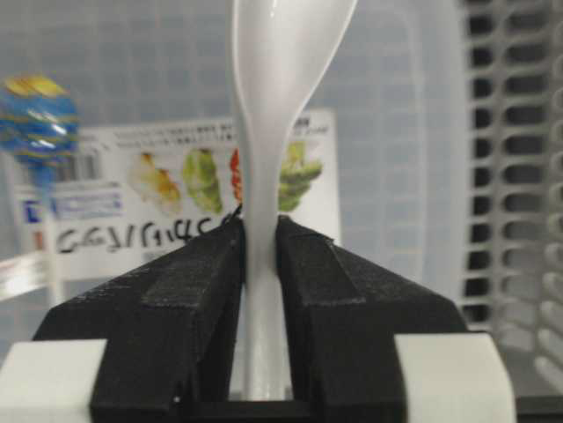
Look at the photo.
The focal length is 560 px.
additional distance the point at (551,321) beyond the point at (132,165): 8.5 cm
sensor-to-point at (530,62) distance: 26.8 cm
the point at (560,327) range from camera: 27.8 cm
measured distance the point at (132,165) to the point at (68,132): 2.7 cm
